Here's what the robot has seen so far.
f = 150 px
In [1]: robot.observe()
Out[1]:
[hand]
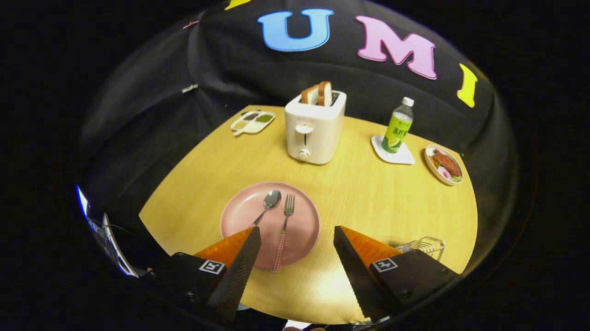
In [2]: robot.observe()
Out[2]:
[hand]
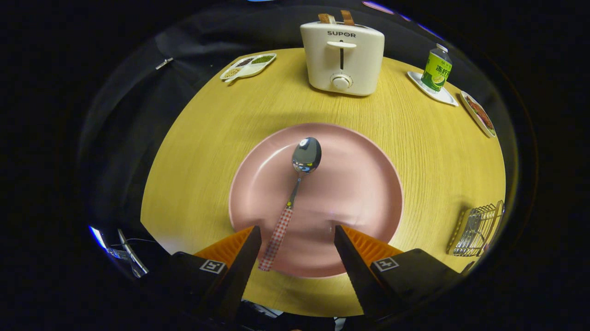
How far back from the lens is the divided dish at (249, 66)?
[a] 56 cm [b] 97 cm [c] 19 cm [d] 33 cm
[d] 33 cm
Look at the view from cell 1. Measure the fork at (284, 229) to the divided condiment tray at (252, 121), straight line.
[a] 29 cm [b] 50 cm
[b] 50 cm
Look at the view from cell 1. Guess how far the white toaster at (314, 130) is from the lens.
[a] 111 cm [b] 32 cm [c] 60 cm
[b] 32 cm
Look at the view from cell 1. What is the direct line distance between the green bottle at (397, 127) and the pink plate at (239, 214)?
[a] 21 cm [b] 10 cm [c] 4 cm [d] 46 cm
[d] 46 cm
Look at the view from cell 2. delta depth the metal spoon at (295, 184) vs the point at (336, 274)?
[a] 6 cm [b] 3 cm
[a] 6 cm
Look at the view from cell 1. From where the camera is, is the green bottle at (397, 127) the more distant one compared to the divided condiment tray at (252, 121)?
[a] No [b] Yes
[a] No
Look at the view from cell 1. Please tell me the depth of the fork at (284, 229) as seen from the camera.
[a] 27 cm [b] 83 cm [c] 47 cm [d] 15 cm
[a] 27 cm
